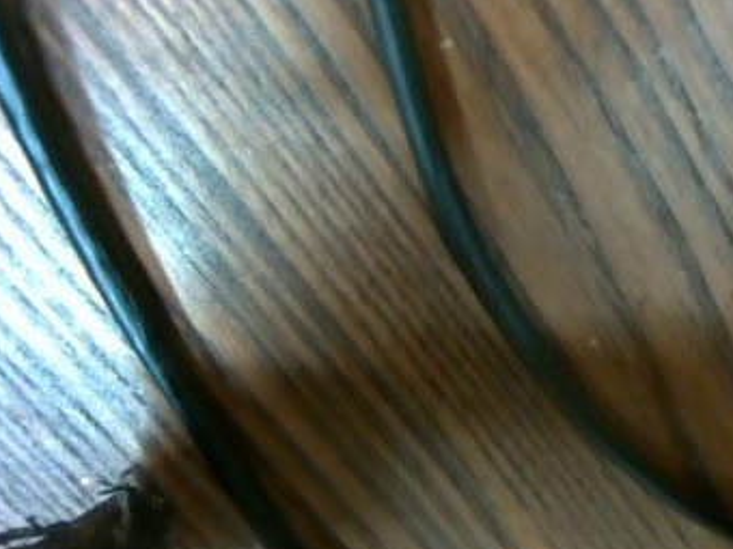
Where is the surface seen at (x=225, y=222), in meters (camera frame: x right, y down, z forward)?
(-0.017, -0.006, 0.088)

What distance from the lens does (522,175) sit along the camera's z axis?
0.265 ft

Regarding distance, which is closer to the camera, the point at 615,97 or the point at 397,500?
the point at 615,97

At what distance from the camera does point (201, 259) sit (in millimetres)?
90

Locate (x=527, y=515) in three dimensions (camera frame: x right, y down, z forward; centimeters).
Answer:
(2.3, 3.4, 9.7)

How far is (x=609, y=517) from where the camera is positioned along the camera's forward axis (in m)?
0.10

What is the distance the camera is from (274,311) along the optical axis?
91 mm

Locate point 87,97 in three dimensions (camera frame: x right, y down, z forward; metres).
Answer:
(-0.031, -0.020, 0.085)

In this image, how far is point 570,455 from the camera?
9.3 centimetres

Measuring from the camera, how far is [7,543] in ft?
0.36

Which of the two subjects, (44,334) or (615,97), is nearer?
(615,97)

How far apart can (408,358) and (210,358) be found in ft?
0.08

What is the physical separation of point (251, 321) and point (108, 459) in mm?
30

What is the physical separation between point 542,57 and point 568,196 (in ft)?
0.05

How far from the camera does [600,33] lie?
74 mm

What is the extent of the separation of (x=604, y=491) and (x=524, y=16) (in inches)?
2.52

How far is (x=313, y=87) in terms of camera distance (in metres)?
0.08

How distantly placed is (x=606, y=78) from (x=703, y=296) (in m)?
0.03

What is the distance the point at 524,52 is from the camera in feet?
0.25
